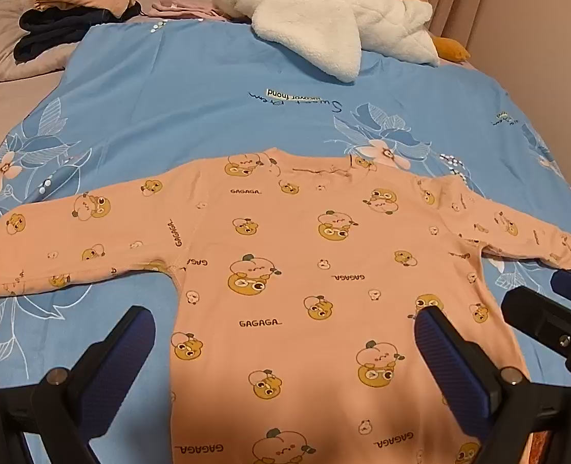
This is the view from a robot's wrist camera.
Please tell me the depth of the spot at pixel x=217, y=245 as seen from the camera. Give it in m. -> 0.300
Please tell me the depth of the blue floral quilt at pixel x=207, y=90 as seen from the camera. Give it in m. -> 0.494
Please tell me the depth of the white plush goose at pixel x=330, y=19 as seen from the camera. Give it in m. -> 0.542
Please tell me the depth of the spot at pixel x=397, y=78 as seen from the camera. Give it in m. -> 0.616
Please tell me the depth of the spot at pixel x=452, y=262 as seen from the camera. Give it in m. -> 0.332
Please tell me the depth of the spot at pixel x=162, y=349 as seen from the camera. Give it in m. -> 0.227
